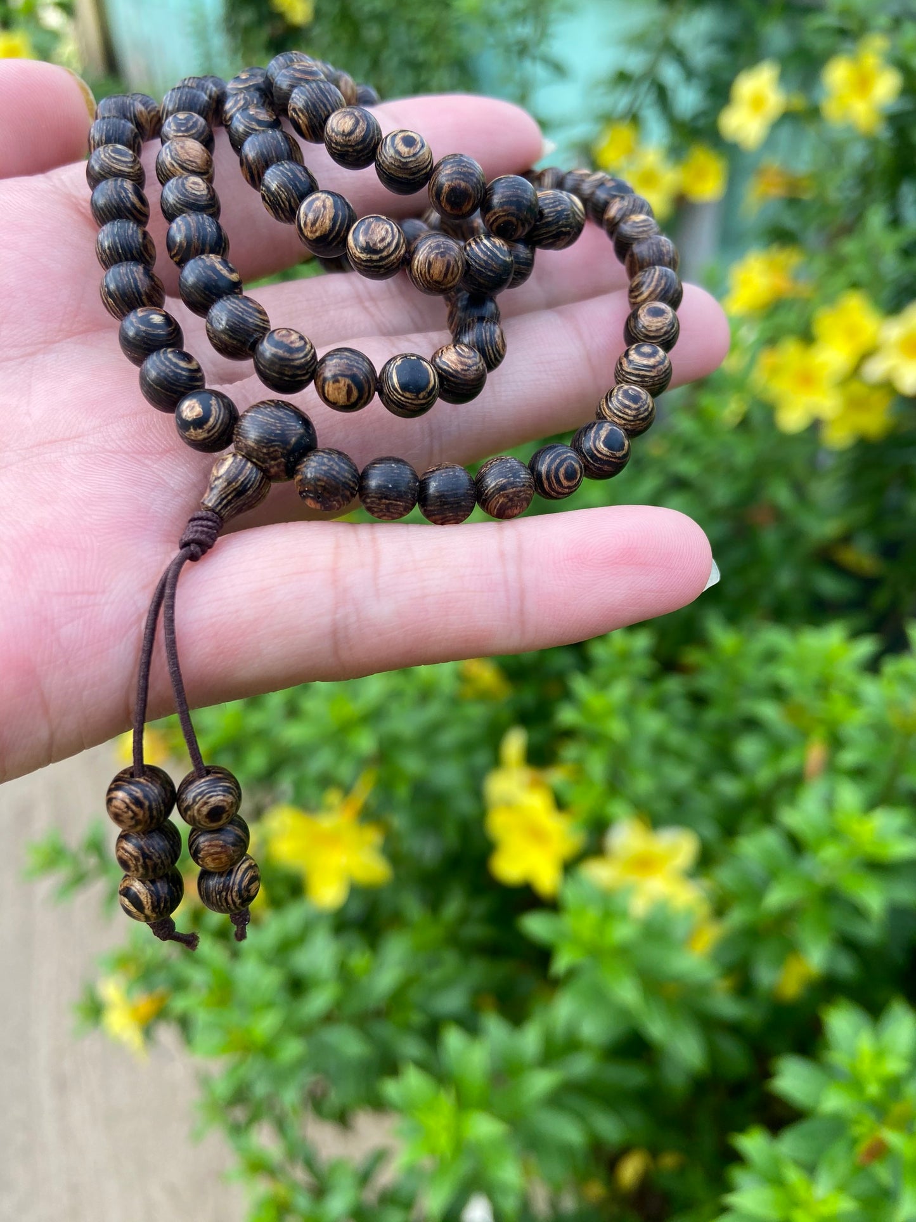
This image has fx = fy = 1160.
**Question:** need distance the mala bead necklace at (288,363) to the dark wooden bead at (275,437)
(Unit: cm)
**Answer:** 1.1 cm

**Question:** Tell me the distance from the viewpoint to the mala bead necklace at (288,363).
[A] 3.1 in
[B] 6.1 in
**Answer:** [B]

